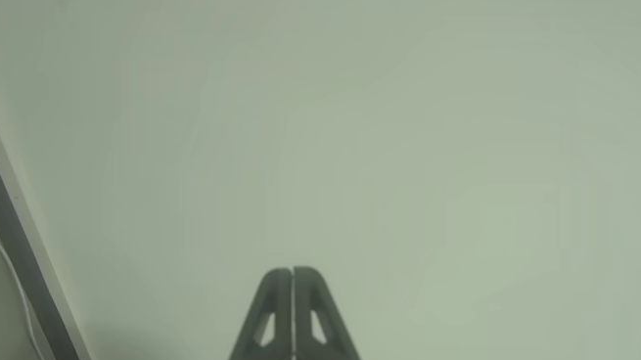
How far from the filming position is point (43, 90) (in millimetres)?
640

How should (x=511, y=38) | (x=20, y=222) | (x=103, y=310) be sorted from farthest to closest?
(x=103, y=310), (x=20, y=222), (x=511, y=38)

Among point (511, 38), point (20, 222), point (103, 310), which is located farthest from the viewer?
point (103, 310)

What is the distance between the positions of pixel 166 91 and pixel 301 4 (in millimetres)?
204

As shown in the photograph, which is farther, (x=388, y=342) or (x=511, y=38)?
(x=388, y=342)

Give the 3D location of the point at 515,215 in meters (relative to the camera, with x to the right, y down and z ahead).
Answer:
(0.281, 0.052, 0.695)

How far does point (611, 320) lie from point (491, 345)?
0.626 ft

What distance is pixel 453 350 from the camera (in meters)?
0.80

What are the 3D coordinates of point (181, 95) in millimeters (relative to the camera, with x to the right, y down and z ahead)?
(-180, -109, 638)

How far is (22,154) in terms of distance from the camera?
67.8cm

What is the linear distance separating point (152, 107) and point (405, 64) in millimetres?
332

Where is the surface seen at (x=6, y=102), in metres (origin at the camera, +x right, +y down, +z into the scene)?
(-0.426, -0.107, 0.646)

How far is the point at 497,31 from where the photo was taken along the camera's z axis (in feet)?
1.96

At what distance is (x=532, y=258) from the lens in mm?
721

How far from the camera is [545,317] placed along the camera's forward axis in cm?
76.3

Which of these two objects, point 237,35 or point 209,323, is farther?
point 209,323

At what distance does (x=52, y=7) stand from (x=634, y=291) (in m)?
0.91

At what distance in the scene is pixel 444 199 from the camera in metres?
0.69

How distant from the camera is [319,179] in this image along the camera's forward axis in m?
0.68

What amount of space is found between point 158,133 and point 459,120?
402 mm

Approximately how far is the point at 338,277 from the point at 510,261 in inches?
10.31

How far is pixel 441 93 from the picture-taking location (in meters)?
0.63
